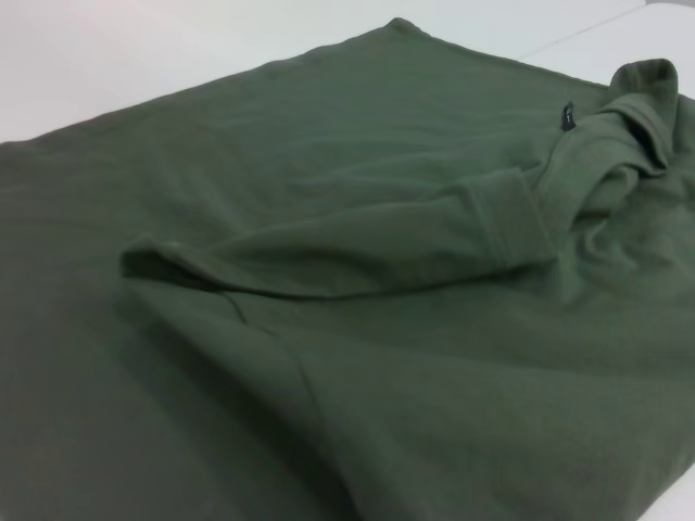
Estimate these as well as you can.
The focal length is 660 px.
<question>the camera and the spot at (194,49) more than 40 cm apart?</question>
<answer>yes</answer>
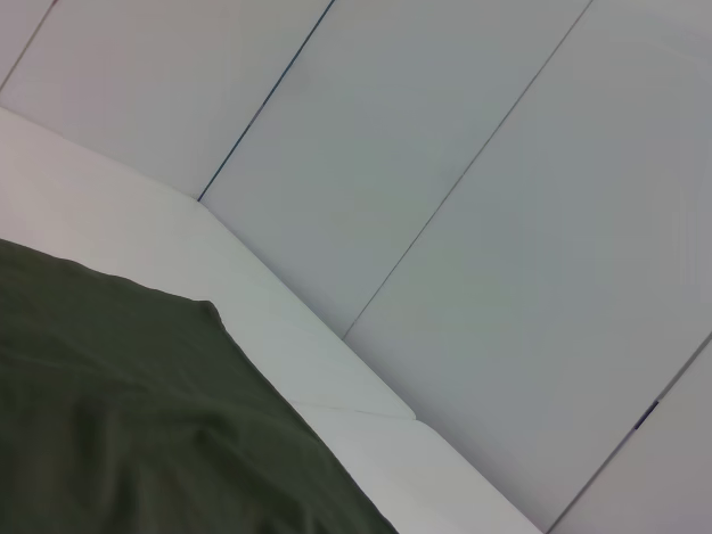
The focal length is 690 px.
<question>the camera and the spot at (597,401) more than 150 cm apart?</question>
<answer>no</answer>
